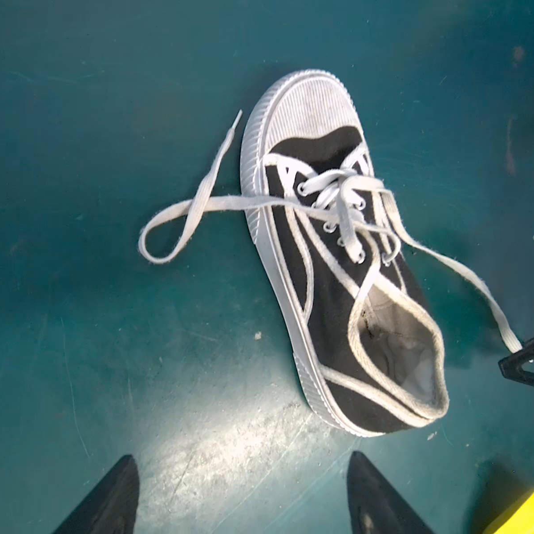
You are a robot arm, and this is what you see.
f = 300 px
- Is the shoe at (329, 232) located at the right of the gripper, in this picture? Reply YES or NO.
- YES
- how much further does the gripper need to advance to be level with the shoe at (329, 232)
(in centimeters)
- 12.4 cm
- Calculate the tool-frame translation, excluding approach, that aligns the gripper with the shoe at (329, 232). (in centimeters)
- right by 5.8 cm and up by 3.3 cm
